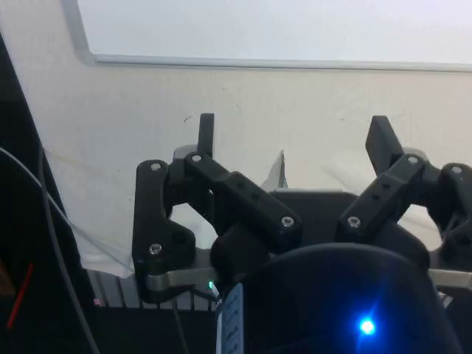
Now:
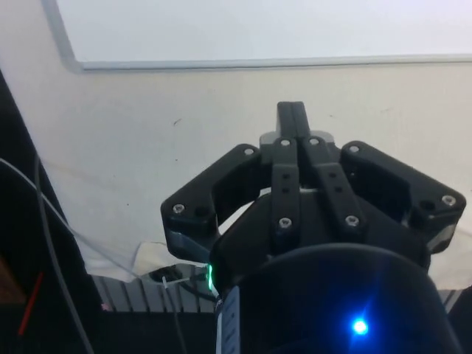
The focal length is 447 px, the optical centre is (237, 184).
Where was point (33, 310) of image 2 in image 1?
[24, 302]
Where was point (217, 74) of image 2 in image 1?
[232, 72]
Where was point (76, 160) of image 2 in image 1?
[81, 153]
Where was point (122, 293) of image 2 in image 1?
[116, 289]
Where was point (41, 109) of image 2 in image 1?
[49, 100]
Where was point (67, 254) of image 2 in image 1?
[63, 247]
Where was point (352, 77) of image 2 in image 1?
[366, 81]
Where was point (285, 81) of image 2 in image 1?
[299, 83]
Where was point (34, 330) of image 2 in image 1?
[24, 323]
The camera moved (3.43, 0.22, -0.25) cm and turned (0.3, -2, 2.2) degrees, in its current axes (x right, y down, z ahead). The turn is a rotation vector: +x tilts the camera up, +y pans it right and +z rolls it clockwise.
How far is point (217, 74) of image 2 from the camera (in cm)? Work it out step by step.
Same point in image 1: (232, 72)
Lens distortion: small
Corrected for the turn = (232, 72) rotated by (-0.3, 2, -2.2) degrees = (243, 74)
Shift in x = 243 - 217 = 26 px
Pixels from centre = 243 - 237 = 6 px
Depth = (focal length × move right - pixels from centre × move ahead) / shift = (447 × 3.43 - 6 × (-0.25)) / 26 = (1533.21 - (-1.5)) / 26 = 1534.71 / 26 = 59.0 cm
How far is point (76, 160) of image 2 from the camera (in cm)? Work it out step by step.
Same point in image 1: (81, 153)
Lens distortion: small
Corrected for the turn = (81, 153) rotated by (-0.3, 2, -2.2) degrees = (97, 161)
Shift in x = 97 - 76 = 21 px
Pixels from centre = 97 - 237 = -140 px
Depth = (focal length × move right - pixels from centre × move ahead) / shift = (447 × 3.43 - (-140) × (-0.25)) / 21 = (1533.21 - 35) / 21 = 1498.21 / 21 = 71.3 cm
